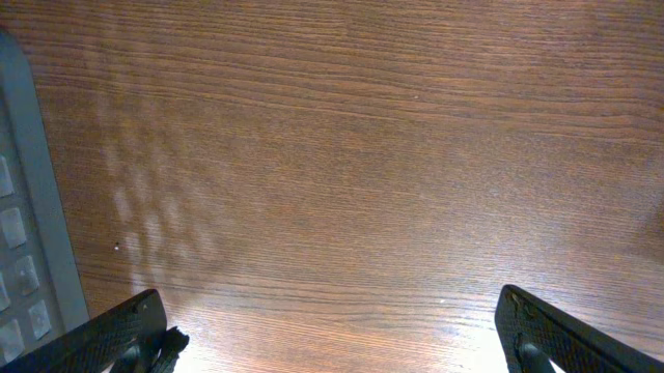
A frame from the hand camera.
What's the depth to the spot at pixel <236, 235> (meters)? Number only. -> 0.273
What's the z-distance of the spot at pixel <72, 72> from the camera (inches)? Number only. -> 10.1
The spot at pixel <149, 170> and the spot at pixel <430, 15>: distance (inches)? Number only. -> 9.4
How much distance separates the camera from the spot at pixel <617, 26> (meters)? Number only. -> 0.210
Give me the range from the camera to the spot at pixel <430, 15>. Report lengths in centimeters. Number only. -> 22.0
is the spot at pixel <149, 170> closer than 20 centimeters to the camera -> No
